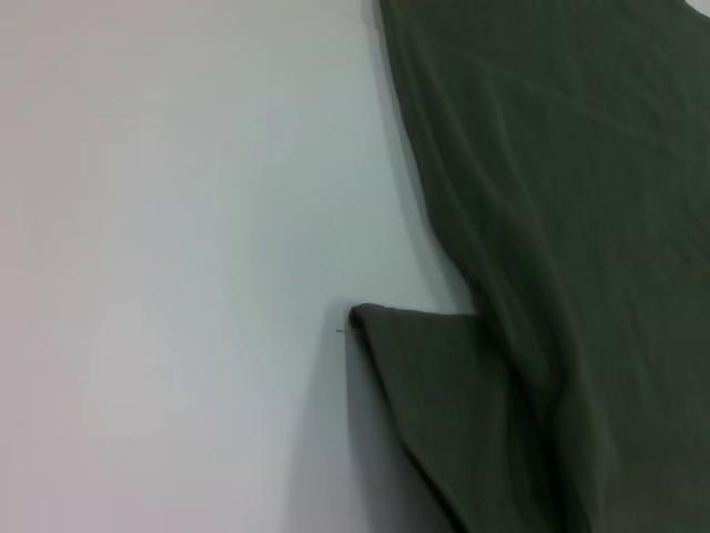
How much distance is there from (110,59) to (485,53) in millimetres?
218

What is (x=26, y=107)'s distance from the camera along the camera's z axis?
0.21 metres

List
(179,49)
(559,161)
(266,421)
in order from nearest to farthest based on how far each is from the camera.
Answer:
1. (266,421)
2. (179,49)
3. (559,161)

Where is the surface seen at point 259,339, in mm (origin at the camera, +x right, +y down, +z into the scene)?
(-27, 21, 208)

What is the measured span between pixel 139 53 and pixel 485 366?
0.17 metres

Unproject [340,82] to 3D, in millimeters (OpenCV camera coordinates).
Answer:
(-3, -81, 292)

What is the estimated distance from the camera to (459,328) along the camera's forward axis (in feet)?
0.85

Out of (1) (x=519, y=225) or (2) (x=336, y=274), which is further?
(1) (x=519, y=225)

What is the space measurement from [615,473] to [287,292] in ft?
0.48

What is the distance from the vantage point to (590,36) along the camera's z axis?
0.47 meters

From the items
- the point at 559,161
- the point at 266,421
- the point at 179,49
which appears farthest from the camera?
the point at 559,161

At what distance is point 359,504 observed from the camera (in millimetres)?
200

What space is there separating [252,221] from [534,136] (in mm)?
197

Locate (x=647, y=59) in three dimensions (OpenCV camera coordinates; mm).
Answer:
(217, -153, 494)

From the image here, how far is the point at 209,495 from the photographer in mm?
179

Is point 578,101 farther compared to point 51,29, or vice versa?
point 578,101

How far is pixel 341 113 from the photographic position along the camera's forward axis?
0.28 meters

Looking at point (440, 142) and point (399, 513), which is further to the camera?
point (440, 142)

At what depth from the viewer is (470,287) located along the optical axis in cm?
27.6

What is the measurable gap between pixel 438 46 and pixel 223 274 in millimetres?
207

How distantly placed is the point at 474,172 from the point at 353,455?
0.498ft

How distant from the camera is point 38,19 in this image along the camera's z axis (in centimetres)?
22.9

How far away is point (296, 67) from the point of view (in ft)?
0.93
